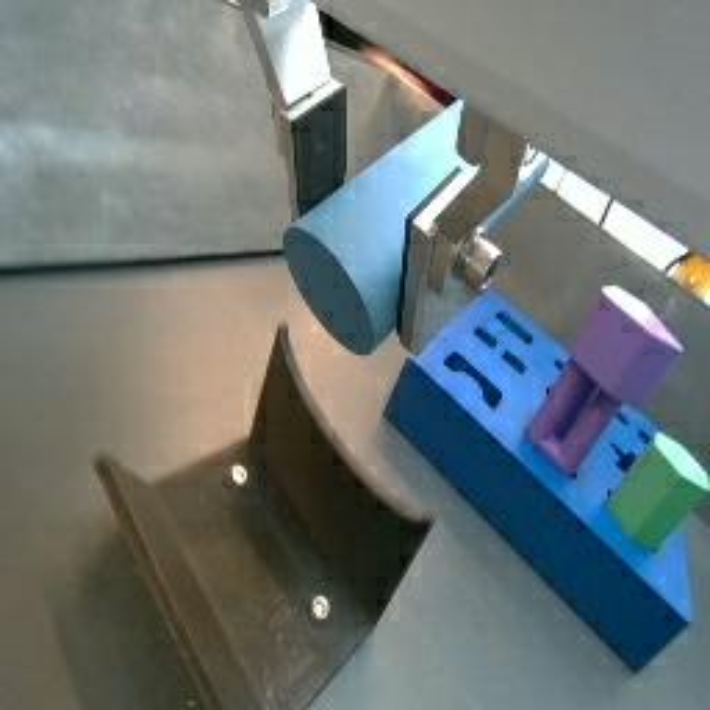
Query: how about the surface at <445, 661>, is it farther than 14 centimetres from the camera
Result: Yes
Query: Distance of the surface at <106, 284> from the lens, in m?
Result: 0.335 metres from the camera.
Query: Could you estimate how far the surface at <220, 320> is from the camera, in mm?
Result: Approximately 364 millimetres.
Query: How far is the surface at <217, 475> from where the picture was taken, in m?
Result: Close to 0.257 metres.
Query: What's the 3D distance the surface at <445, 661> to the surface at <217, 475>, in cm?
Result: Estimated: 15.5 centimetres.
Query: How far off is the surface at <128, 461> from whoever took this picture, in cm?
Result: It's 24.8 centimetres away.
